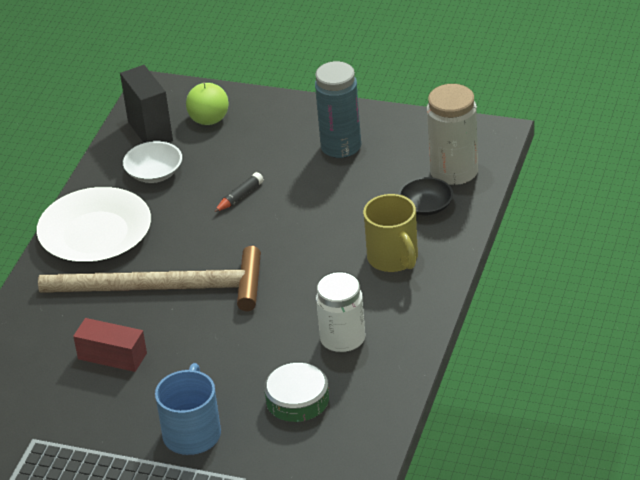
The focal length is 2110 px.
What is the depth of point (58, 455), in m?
2.76
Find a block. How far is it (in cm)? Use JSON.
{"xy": [110, 344], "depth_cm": 287.6}
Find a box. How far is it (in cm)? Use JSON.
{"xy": [146, 105], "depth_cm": 321.7}
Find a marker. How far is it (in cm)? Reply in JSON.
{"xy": [240, 191], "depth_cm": 315.1}
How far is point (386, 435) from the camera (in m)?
2.77
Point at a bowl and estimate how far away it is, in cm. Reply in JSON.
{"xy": [152, 161], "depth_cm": 324.0}
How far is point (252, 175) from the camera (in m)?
3.18
